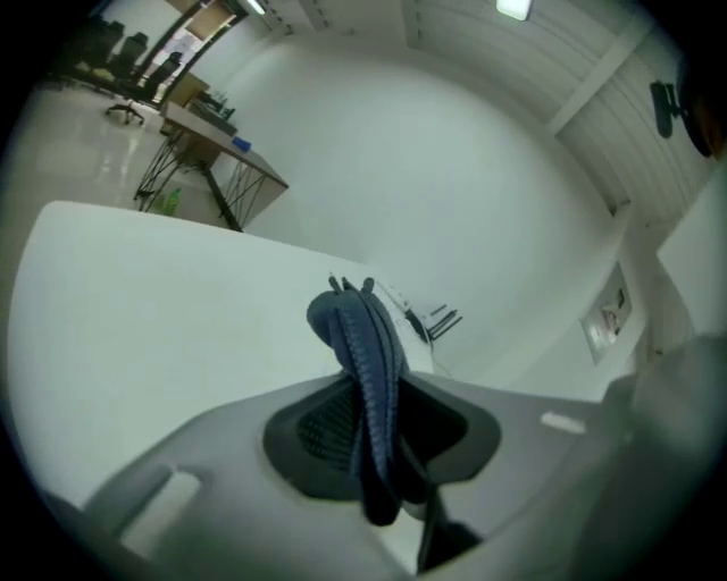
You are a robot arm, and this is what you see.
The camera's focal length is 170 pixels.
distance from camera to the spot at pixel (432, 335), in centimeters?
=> 82.4 centimeters
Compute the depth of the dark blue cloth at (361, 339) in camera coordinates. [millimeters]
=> 94 millimeters
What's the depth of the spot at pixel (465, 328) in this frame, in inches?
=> 37.5 inches
